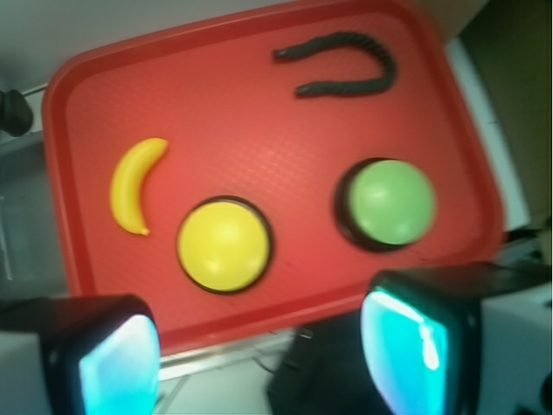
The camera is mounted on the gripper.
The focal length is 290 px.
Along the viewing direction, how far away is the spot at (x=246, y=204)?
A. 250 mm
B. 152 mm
A
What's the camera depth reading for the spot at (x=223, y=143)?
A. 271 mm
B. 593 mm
A
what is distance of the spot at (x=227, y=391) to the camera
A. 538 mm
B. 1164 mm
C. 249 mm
C
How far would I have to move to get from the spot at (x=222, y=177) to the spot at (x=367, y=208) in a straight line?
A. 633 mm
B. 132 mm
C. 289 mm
B
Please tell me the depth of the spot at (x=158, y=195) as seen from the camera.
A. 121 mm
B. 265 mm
B
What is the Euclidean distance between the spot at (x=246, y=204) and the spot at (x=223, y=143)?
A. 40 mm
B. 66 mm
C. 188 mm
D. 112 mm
B
